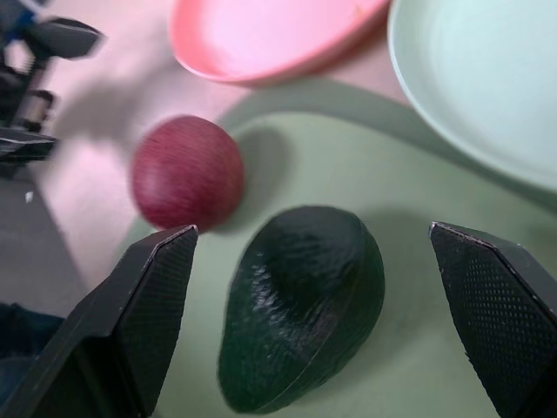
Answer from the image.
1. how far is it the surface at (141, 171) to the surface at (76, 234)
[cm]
14.6
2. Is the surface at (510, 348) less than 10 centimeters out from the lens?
yes
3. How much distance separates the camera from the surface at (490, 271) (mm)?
72
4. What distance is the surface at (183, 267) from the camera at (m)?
0.090
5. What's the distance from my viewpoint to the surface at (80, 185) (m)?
0.294
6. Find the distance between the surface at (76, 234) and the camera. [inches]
10.8
